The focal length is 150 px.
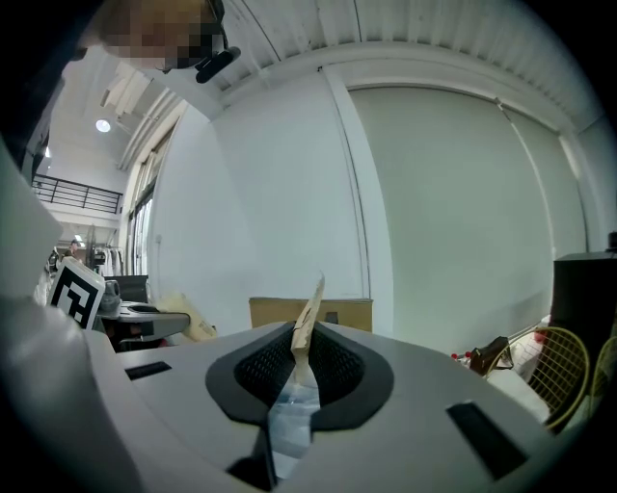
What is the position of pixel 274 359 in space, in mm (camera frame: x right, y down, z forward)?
(-20, 67, 73)

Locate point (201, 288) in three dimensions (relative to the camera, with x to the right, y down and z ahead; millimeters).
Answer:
(-763, 294, 889)

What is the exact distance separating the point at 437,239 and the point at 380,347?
2.685ft

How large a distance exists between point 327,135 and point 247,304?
3.500 ft

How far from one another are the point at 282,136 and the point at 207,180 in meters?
0.68

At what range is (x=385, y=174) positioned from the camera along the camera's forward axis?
2.287 ft

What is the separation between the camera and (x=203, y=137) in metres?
1.07

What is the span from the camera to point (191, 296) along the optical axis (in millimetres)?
929

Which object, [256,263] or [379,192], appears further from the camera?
[256,263]

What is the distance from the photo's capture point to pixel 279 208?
0.74 meters

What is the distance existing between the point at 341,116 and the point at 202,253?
1.26 meters

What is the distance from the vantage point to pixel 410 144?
2.175ft

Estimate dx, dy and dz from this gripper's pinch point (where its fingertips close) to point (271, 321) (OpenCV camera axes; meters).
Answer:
(-0.181, 0.324, 0.579)

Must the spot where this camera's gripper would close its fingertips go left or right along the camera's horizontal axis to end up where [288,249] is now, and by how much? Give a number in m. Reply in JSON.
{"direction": "left", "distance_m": 0.090}

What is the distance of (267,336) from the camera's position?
0.259 feet

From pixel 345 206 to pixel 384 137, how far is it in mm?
585

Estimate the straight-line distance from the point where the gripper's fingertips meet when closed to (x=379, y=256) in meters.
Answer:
0.55

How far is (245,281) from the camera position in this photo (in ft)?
2.55

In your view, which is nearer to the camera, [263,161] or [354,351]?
[354,351]

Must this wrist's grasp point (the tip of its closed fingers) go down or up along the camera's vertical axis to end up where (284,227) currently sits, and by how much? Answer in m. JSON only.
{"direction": "up", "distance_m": 0.153}

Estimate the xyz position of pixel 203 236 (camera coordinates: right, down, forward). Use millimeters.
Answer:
(-743, -80, 906)

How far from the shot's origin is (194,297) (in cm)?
91.7

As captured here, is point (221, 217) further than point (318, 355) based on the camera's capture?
Yes

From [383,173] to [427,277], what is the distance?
0.60m

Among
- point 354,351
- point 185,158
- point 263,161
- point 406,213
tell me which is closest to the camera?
point 354,351

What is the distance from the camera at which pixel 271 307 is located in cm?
69.3

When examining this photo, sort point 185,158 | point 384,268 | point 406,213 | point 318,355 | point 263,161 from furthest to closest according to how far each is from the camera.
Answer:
point 185,158, point 263,161, point 406,213, point 384,268, point 318,355
